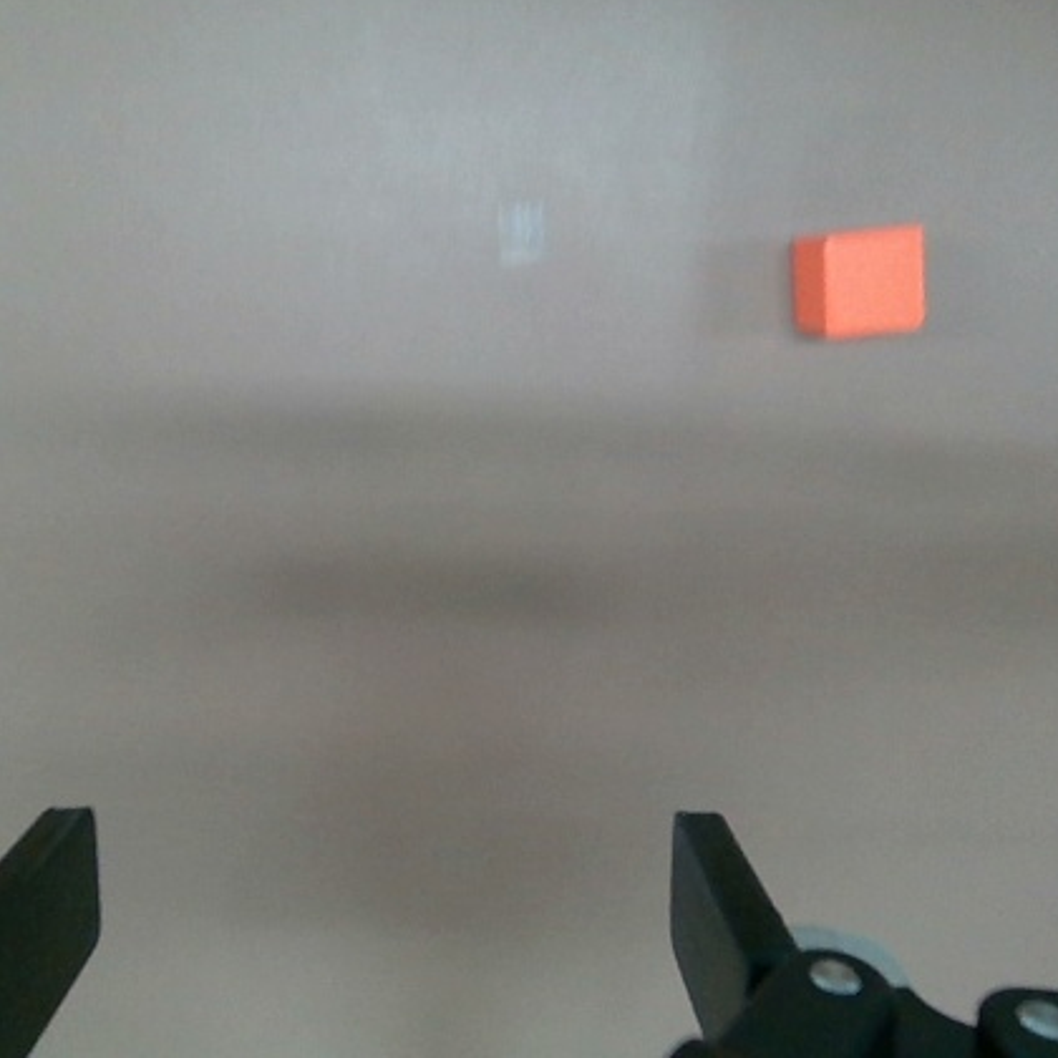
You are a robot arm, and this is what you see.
[INFO] sensor-to-orange cube distance (cm): 48.8
[INFO] the orange cube measured width (cm): 6.3
